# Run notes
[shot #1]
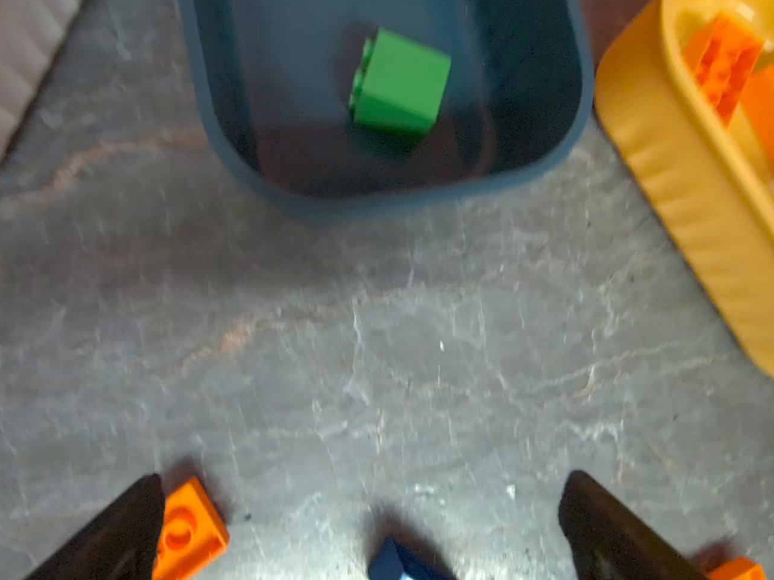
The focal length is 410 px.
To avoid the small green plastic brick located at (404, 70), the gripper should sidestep left.
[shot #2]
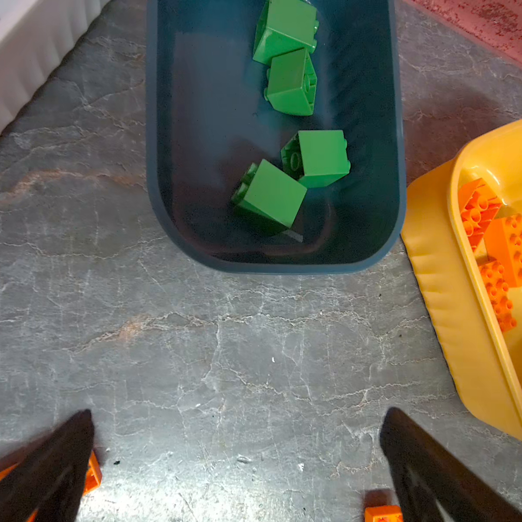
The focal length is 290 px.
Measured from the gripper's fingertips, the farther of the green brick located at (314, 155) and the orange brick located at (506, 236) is the orange brick.
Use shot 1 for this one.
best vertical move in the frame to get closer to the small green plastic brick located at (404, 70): up
